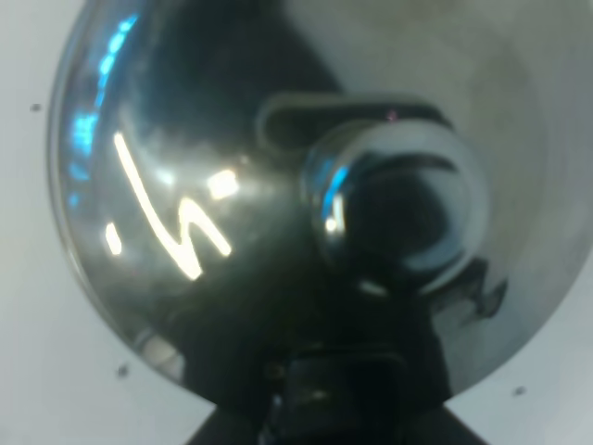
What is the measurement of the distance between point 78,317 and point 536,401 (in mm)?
231

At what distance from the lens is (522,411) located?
29.1 centimetres

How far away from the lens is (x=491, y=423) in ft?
0.946

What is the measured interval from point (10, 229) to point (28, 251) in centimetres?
1.2

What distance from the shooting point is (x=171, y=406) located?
0.901 feet

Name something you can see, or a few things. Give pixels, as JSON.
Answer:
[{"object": "shiny pot", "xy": [184, 203]}]

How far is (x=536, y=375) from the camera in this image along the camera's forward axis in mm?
289

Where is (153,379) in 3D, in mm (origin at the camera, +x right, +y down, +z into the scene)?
(-69, 74, 270)

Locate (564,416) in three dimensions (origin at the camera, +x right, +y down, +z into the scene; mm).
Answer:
(139, 101, 297)

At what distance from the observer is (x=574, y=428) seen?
0.984ft

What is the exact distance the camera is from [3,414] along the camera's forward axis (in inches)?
10.37

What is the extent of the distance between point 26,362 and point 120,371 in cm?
4.2

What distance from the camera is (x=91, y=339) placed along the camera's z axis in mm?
269

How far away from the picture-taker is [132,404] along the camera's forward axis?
0.273 m
